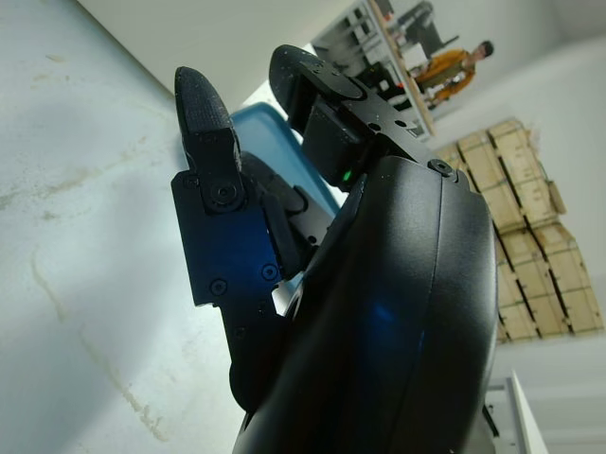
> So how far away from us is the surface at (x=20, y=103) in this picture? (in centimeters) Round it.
About 14 cm.
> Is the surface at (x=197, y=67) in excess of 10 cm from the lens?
Yep.
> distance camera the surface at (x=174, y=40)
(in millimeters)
About 191 mm.
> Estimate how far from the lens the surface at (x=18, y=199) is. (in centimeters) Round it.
About 13 cm.
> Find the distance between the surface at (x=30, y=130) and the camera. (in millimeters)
About 142 mm.
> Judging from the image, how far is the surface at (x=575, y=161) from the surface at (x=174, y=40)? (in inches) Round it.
About 137 in.
